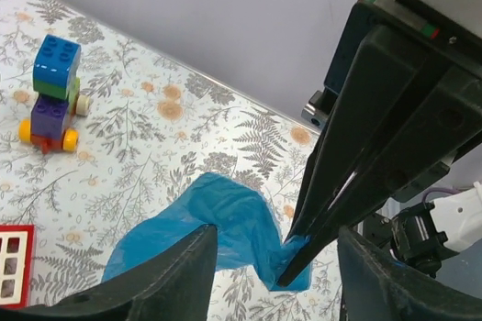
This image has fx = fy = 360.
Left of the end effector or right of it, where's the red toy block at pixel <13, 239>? Left, no doubt.
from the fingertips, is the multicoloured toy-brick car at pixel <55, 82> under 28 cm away No.
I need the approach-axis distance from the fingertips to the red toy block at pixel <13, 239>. 10.7 cm along the approach axis.
